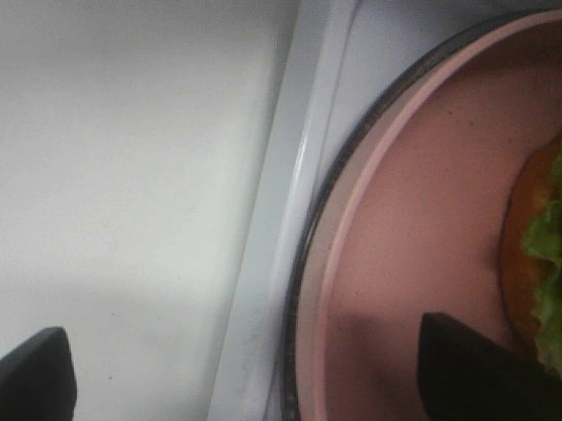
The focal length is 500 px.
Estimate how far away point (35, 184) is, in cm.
18.0
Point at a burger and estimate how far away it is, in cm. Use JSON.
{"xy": [532, 237], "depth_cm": 14.9}
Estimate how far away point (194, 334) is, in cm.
20.3
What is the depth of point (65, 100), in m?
0.182
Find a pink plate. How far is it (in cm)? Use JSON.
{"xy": [403, 239], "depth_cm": 16.9}
